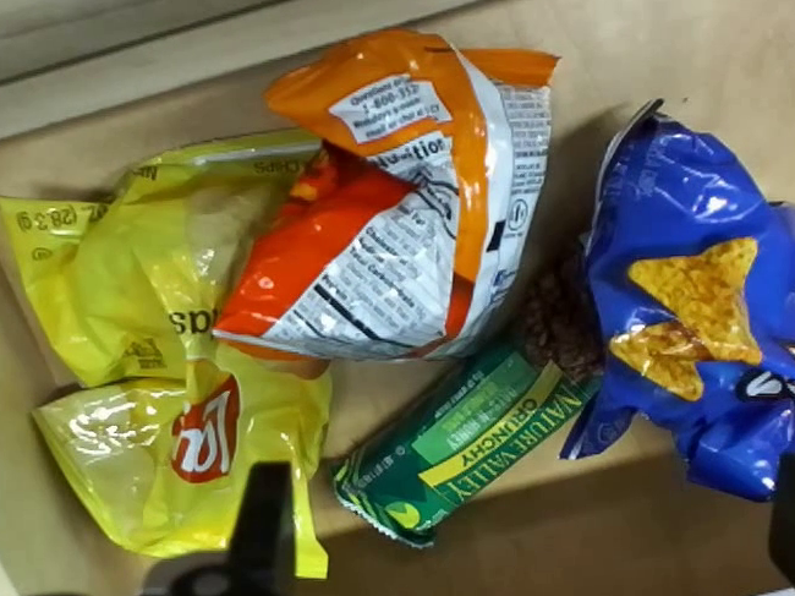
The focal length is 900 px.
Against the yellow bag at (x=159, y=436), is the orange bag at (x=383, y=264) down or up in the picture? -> Up
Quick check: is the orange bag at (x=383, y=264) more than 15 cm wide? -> No
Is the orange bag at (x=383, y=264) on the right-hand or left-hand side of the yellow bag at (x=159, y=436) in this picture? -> Right
